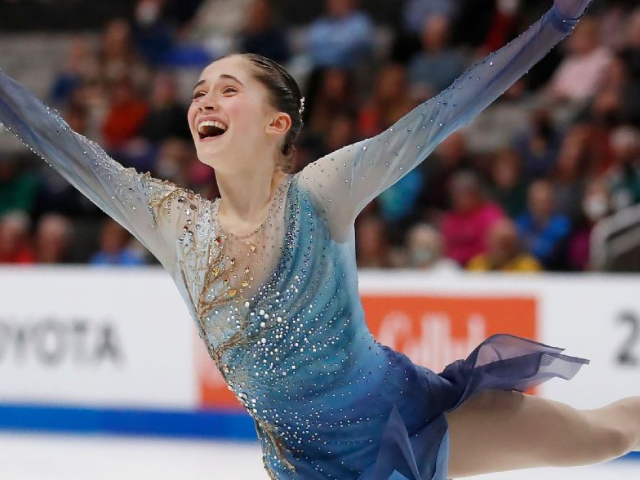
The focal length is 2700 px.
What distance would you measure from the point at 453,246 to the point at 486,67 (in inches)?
383

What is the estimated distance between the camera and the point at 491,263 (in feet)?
47.1

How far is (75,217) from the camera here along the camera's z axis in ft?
59.7

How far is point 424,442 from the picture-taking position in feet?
19.2

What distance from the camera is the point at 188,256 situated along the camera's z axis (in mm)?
5982

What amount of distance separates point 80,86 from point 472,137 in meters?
3.26

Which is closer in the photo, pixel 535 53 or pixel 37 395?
pixel 535 53

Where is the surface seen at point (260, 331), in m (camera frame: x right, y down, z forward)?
(-0.13, 0.19, 5.77)

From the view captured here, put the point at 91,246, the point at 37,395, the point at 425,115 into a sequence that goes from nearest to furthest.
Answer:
the point at 425,115, the point at 37,395, the point at 91,246

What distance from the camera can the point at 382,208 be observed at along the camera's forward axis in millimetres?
16465

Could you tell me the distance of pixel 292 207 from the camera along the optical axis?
584 cm

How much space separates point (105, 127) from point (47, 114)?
13129 mm

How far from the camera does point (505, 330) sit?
13.0m

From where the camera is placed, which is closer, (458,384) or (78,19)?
(458,384)

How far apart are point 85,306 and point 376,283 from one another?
1.73 metres

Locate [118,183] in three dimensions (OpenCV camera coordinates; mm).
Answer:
(-452, -128, 6078)

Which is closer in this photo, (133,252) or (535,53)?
(535,53)

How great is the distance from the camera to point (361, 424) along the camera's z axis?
5.78 meters

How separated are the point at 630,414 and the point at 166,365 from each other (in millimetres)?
7904

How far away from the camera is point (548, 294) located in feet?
42.8

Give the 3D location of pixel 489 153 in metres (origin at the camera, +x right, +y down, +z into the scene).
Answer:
(1.06, -0.54, 16.85)

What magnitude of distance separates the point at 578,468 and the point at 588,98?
5.33 m

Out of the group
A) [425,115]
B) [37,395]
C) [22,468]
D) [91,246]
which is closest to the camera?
[425,115]
